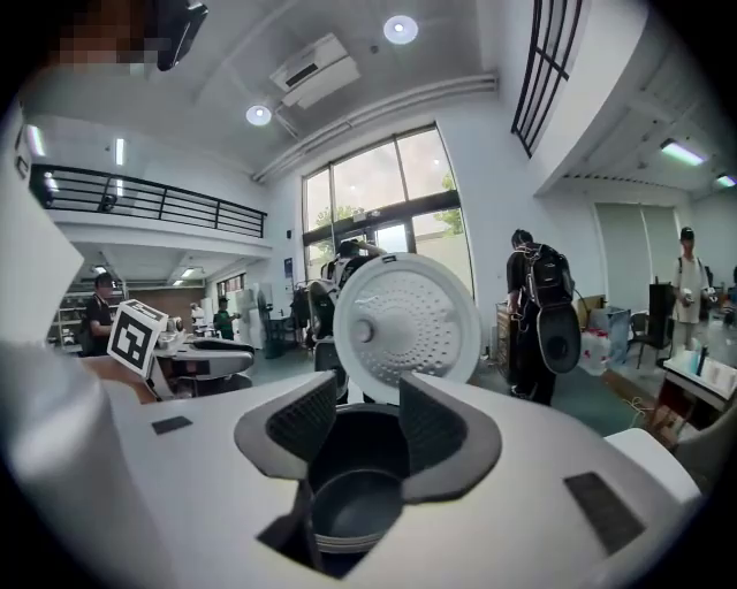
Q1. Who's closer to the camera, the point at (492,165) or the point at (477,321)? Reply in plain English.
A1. The point at (477,321) is closer to the camera.

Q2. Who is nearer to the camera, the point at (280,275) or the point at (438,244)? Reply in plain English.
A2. The point at (438,244), it seems.

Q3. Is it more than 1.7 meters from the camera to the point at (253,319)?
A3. yes

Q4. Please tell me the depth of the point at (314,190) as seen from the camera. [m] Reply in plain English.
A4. Maybe 3.86 meters.

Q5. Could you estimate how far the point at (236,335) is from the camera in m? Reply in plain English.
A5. Around 3.98 meters.

